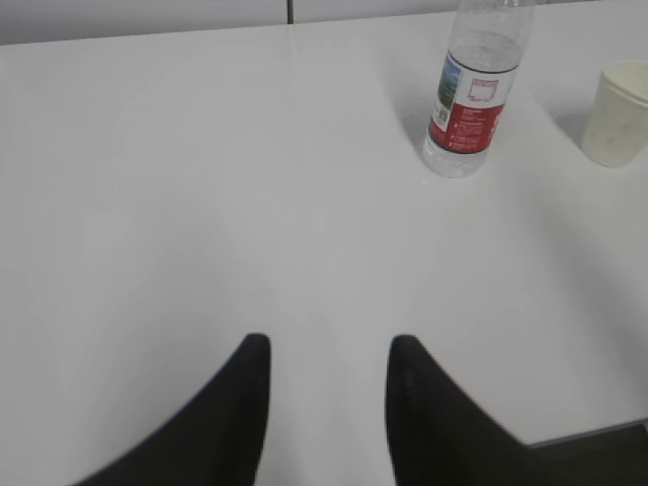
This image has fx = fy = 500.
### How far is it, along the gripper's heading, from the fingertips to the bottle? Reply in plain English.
The bottle is 0.326 m ahead.

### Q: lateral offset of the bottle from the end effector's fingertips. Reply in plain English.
0.120 m to the right, roughly.

